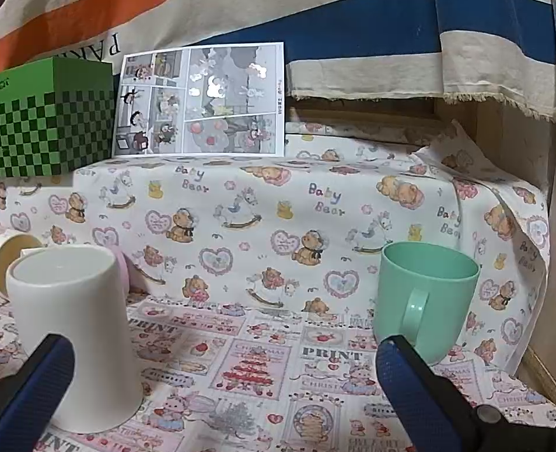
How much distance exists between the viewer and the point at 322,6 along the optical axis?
342mm

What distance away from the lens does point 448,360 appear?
0.29 metres

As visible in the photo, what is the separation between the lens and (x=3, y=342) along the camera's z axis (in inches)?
10.03

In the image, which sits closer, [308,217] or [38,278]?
[38,278]

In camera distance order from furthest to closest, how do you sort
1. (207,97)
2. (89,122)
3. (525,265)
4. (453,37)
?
(207,97), (89,122), (525,265), (453,37)

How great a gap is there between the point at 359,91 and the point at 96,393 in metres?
0.36

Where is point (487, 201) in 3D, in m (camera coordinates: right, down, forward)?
(0.209, -0.025, 0.312)

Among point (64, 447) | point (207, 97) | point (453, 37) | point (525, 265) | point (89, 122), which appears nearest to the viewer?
point (64, 447)

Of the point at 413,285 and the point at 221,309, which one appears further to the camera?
the point at 221,309

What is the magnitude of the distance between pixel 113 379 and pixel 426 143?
426mm

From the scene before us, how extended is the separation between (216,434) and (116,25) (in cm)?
52.4

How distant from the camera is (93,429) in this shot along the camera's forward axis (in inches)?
7.30

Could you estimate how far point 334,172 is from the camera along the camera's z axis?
13.22 inches

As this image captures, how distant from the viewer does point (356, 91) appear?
35.8 centimetres

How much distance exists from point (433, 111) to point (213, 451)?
1.532 feet

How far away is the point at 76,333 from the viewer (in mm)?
170

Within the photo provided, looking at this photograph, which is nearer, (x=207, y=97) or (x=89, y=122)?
(x=89, y=122)

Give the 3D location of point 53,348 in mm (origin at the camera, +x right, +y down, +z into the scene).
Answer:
(-62, 35, 82)

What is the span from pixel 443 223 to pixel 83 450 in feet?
1.18

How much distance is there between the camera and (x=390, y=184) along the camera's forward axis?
0.33 m

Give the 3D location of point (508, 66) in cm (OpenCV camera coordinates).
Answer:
(18.6, -12.3, 21.9)

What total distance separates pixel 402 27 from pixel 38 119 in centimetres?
39.4

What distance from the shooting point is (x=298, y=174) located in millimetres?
334
